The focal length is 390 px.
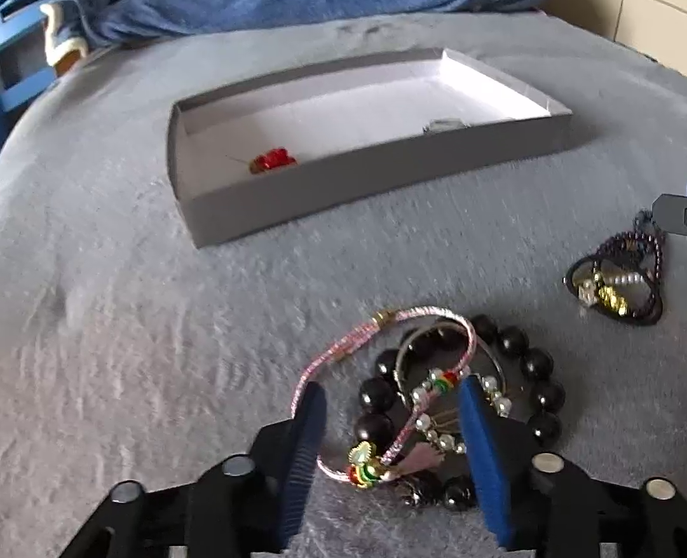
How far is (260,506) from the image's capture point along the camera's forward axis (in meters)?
0.07

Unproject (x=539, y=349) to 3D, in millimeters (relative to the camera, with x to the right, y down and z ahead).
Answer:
(82, 30, 148)

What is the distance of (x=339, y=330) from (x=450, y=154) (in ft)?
0.46

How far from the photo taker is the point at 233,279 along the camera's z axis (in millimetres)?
201

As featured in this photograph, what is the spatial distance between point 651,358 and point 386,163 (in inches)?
7.12

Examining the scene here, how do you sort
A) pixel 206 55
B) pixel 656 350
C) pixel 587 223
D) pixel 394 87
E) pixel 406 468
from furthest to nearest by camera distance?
pixel 206 55 → pixel 394 87 → pixel 587 223 → pixel 656 350 → pixel 406 468

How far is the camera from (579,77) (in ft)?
1.43

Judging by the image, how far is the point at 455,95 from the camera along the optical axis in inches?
13.80

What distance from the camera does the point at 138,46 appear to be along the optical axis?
2.425 ft

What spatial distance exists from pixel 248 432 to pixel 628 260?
0.721 feet

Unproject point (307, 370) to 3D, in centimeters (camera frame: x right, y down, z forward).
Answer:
(-1.5, 3.8, 16.0)

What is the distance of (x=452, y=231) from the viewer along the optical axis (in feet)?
0.70

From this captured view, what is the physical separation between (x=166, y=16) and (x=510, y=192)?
0.94m

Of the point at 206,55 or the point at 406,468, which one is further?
the point at 206,55

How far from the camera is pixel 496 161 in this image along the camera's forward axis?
0.26 m

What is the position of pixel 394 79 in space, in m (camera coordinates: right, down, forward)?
(0.048, -0.212, 0.376)

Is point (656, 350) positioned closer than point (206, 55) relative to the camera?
Yes

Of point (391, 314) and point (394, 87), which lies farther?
point (394, 87)

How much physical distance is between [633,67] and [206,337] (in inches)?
32.99

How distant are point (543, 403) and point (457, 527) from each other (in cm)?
5.9

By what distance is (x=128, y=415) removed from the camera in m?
0.15

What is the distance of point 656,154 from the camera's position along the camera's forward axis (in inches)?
11.10

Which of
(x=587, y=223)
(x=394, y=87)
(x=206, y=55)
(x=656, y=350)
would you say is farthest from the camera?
(x=206, y=55)
